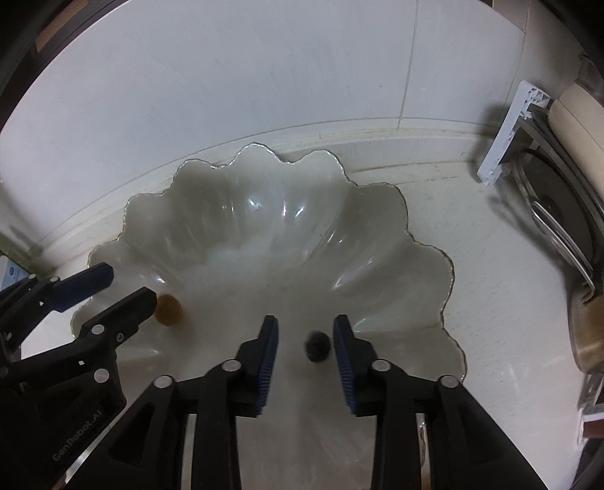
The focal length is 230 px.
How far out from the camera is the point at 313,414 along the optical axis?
13.8 centimetres

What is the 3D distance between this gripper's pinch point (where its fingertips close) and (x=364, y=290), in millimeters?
58

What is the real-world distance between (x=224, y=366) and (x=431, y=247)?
0.130 metres

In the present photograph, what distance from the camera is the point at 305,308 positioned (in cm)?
17.8

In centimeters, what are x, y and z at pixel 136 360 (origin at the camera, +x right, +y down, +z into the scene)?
(-14.6, 8.7, 14.7)

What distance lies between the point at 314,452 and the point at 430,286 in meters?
0.144

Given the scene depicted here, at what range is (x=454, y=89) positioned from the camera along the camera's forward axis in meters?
0.172

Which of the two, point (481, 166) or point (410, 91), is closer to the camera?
point (410, 91)

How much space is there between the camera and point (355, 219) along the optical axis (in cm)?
16.9

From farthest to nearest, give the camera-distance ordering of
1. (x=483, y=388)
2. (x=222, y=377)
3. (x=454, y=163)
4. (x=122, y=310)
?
(x=454, y=163), (x=483, y=388), (x=122, y=310), (x=222, y=377)

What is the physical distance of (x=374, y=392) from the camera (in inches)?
2.46

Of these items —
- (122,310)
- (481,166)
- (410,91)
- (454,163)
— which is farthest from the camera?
(454,163)

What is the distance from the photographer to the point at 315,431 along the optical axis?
0.437 feet

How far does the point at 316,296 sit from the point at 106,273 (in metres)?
0.161

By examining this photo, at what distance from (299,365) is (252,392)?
0.316 ft

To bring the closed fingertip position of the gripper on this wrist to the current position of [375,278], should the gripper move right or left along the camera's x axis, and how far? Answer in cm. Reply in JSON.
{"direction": "right", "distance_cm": 4.9}

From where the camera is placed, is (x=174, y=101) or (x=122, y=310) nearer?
(x=122, y=310)

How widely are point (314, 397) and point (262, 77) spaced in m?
0.256

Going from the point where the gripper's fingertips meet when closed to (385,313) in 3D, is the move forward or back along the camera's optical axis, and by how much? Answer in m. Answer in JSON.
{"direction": "forward", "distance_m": 0.021}

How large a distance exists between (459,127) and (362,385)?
1.058 ft

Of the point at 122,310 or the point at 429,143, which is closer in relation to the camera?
the point at 122,310

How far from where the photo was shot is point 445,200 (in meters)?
0.232

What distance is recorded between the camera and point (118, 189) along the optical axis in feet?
0.645

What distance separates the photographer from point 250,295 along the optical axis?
0.187 metres

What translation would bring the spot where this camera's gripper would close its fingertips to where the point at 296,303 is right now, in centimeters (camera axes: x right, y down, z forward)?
(-0.8, -0.2, 5.1)

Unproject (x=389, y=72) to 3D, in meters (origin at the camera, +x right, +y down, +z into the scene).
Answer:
(0.080, -0.179, 0.159)

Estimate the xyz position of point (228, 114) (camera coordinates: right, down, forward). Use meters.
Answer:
(-0.070, -0.132, 0.174)
